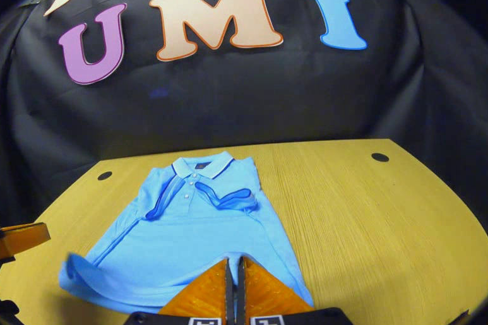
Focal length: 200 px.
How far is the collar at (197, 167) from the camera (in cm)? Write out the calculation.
Actual size: about 14.7 cm
Edges: (175, 171), (230, 163)
Size in pixels = sqrt((230 - 175)^2 + (171 - 163)^2) = 56 px
Distance = focal length * actual size / size in pixels = 200 * 14.7 / 56 = 52.5 cm
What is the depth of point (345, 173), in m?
0.42
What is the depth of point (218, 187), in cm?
43.6
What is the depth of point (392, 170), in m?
0.39
